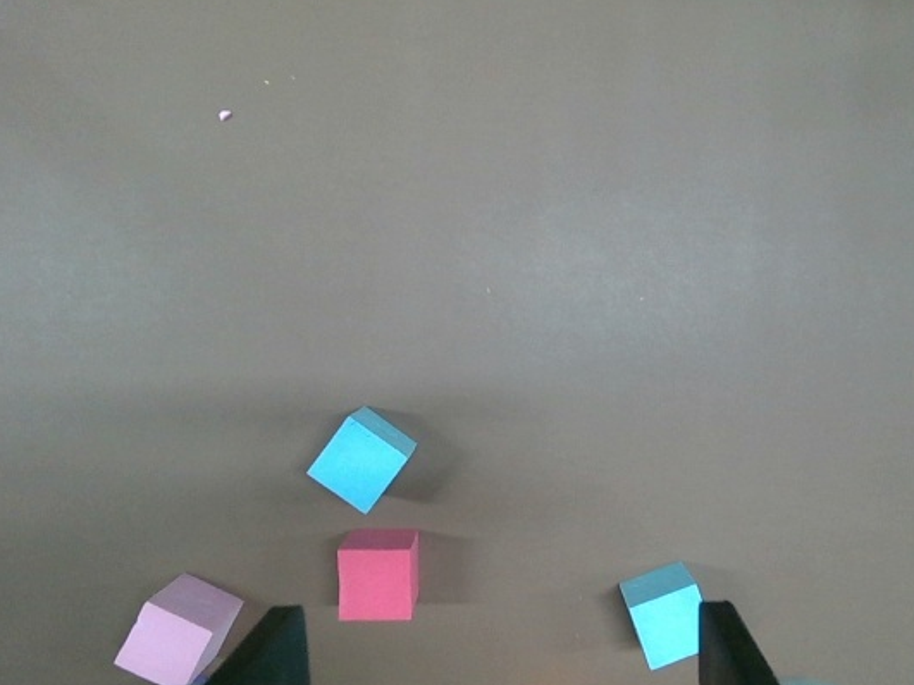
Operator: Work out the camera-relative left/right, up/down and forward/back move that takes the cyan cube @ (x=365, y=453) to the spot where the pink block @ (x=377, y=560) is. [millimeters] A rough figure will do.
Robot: 7 right, 89 down, 11 forward
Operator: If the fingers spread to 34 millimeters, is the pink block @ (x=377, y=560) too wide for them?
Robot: yes
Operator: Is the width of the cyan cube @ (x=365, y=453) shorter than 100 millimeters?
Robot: yes
